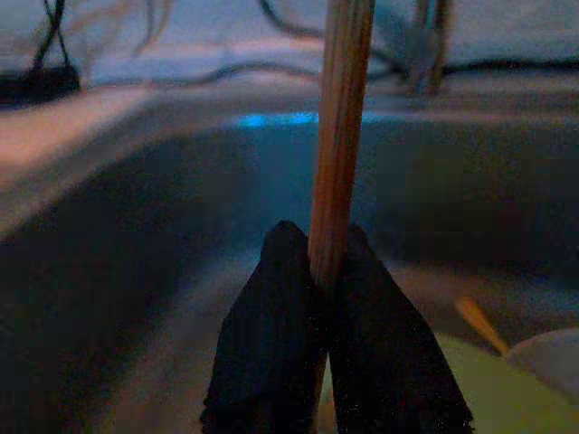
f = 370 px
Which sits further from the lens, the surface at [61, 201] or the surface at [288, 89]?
surface at [288, 89]

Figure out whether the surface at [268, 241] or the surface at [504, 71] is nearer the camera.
surface at [268, 241]

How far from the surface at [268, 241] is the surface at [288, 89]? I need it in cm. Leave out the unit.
30.6

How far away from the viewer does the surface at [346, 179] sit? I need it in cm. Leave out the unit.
6.9

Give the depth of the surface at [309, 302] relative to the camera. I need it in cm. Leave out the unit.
6.6

